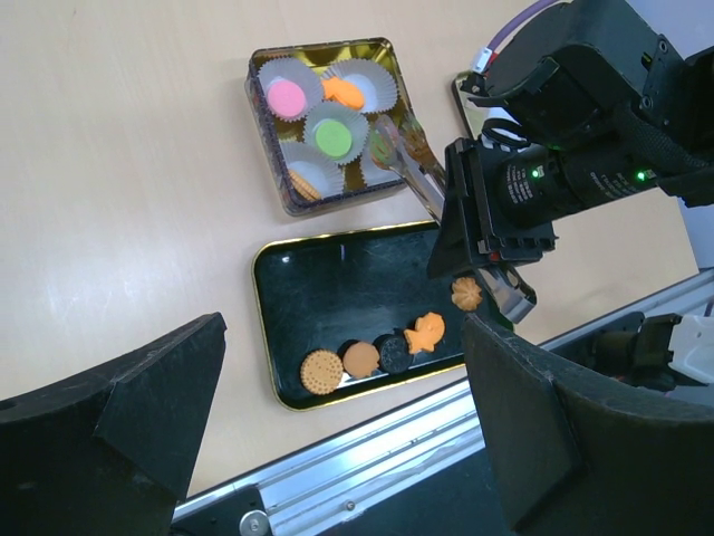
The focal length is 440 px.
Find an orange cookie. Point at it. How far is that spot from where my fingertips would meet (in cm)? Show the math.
Where the fingertips would meet: pixel (343, 322), depth ≈ 14.9 cm
Orange cookie: pixel (320, 371), depth ≈ 47.6 cm
Forward = object depth - fingertip depth = 47.6 - 14.9 = 32.7 cm
Right of the fingertips ≈ -3.7 cm
Down from the fingertips ≈ 8.9 cm
Straight-line distance = √(forward² + right² + down²) = √(32.7² + (-3.7)² + 8.9²) = 34.1 cm
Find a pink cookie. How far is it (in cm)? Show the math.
Pixel: (286, 97)
Opposite edges: (268, 90), (305, 108)
Size in pixels = √((305 - 268)² + (108 - 90)²) = 41 px
True size ≈ 4.5 cm
Depth = focal length · true size / size in pixels = 440 · 4.5 / 41 = 48.3 cm
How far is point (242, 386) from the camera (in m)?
0.460
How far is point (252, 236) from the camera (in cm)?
47.9
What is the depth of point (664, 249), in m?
0.714
